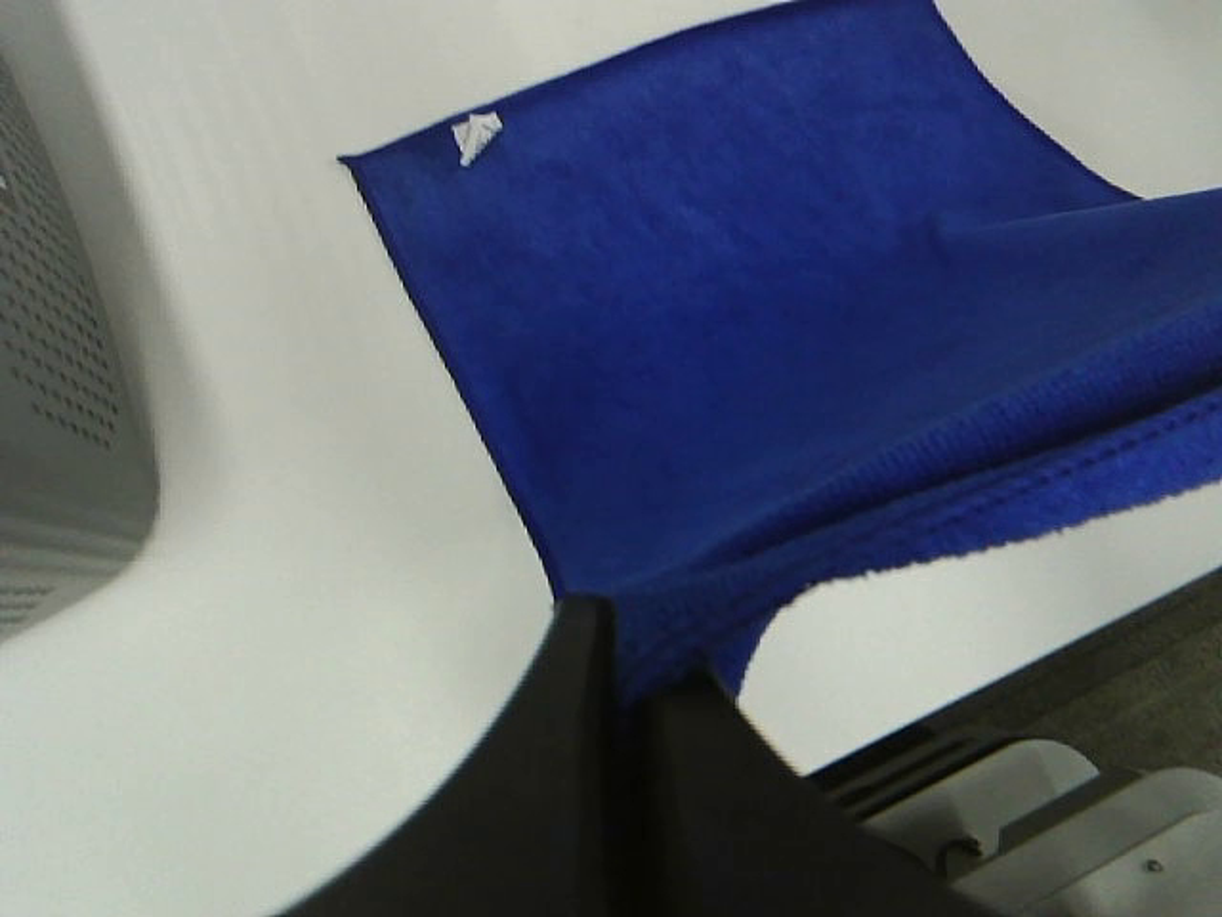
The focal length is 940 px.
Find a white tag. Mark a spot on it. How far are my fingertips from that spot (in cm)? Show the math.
Where the fingertips would meet: at (606, 664), depth ≈ 12.1 cm
White tag: at (474, 138), depth ≈ 49.1 cm
Ahead = object depth − fingertip depth = 49.1 − 12.1 = 37.0 cm
Right of the fingertips ≈ -6.9 cm
Down from the fingertips ≈ -17.6 cm
Straight-line distance = √(ahead² + right² + down²) = √(37.0² + (-6.9)² + (-17.6)²) = 41.5 cm
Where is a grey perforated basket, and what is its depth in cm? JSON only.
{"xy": [58, 421], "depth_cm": 32.6}
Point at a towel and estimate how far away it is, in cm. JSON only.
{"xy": [764, 325], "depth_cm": 48.4}
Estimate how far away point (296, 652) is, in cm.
42.4
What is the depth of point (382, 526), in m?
0.440
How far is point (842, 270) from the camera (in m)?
0.496
